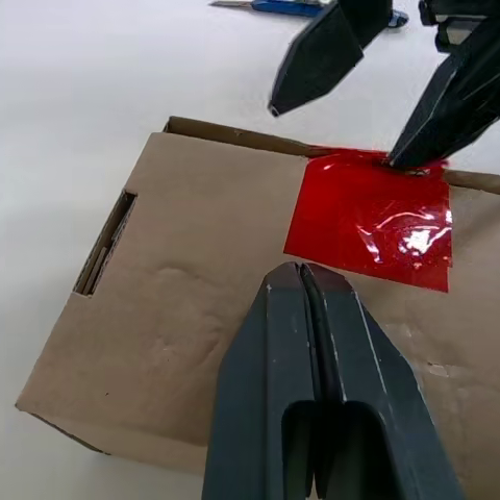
Prompt: Let's figure out how wide the red tape is.
Response: Roughly 4.4 centimetres.

